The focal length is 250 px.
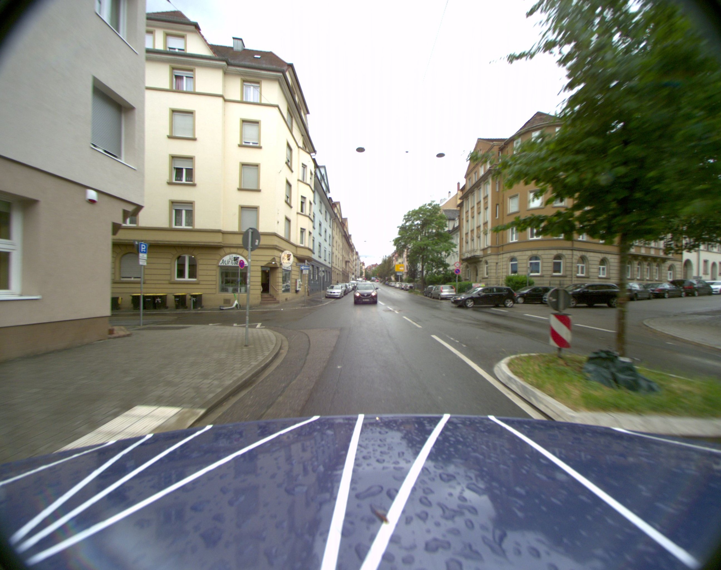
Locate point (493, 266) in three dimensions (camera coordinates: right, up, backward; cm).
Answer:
(1527, 247, -2953)

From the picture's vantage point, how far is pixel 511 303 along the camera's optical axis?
55.1 ft

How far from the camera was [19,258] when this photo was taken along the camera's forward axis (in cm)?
517

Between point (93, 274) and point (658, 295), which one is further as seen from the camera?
point (658, 295)

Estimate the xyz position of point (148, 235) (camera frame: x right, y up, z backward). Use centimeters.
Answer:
(-1443, 356, -1713)

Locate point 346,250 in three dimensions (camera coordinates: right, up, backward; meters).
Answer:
(-4.43, 10.43, -70.78)

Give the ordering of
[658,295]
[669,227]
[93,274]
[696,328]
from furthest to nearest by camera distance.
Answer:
[658,295] > [696,328] > [93,274] > [669,227]

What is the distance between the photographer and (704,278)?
3515cm

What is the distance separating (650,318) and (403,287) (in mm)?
41336

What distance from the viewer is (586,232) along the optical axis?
3.80 metres

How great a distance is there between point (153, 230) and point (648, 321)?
1145 inches

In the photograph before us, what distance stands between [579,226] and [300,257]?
2244 centimetres

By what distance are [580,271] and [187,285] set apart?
35.6 metres

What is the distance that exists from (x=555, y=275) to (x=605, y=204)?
26947 millimetres

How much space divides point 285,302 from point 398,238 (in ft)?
65.2

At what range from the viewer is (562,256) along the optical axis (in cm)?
2484

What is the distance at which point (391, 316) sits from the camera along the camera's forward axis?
42.8 feet

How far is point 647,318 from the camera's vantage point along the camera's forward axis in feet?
42.4

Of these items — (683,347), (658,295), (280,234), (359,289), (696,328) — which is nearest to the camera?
(683,347)

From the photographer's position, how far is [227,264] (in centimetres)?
1819

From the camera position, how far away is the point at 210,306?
709 inches

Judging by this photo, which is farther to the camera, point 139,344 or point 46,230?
point 139,344

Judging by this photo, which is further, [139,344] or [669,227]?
[139,344]
